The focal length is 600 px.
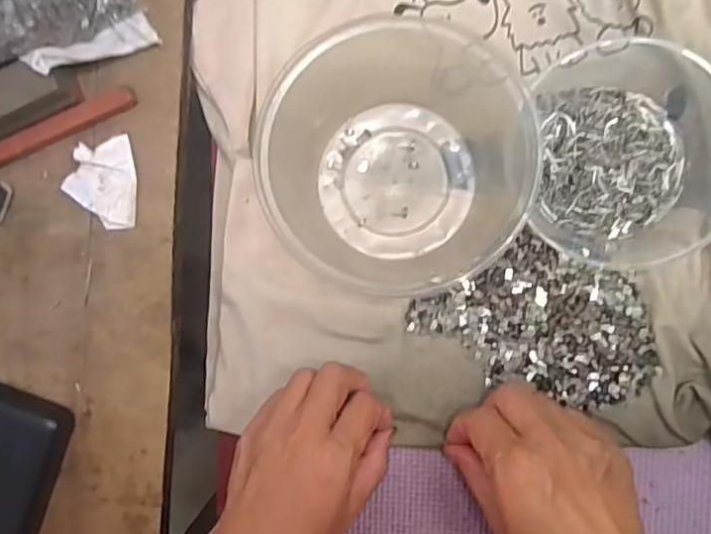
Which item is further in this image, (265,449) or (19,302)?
(19,302)

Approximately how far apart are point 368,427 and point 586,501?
0.374ft

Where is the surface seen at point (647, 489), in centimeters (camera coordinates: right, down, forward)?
(17.8, 13.6, 37.6)

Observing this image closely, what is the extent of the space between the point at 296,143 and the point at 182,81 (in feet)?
0.254

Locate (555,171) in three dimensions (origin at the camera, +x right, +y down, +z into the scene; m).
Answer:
(0.119, -0.057, 0.366)

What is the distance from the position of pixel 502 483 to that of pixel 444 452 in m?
0.077

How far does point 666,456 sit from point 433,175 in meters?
0.223

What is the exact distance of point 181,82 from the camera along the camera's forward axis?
14.12 inches

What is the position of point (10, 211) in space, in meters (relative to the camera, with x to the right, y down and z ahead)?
(-0.214, -0.034, 0.367)

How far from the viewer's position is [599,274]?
366 millimetres

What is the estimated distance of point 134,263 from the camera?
0.366 m

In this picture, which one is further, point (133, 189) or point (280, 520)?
point (133, 189)

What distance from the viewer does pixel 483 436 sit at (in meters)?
0.330

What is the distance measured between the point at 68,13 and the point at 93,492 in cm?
28.2

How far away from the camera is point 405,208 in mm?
385

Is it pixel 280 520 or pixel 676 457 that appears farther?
pixel 676 457

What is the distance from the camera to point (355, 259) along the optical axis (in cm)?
38.5

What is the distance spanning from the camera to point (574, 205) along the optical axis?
36.4 cm

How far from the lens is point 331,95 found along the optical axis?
0.368 m

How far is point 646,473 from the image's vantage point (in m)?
0.376

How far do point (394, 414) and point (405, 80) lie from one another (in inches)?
8.29
